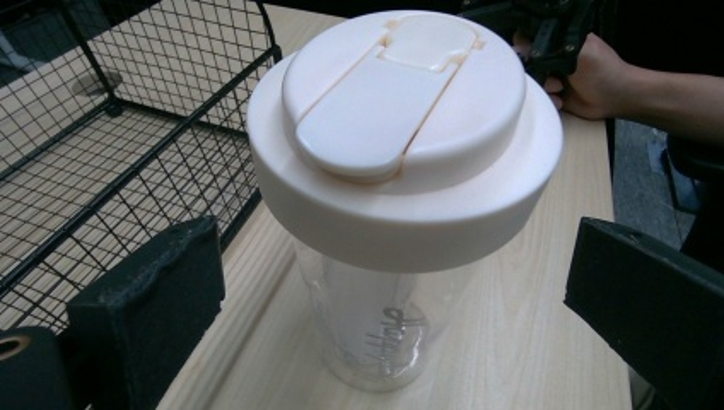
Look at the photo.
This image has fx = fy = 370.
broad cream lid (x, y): x=402, y=128
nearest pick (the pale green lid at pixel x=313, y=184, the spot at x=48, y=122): Not in the image.
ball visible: No.
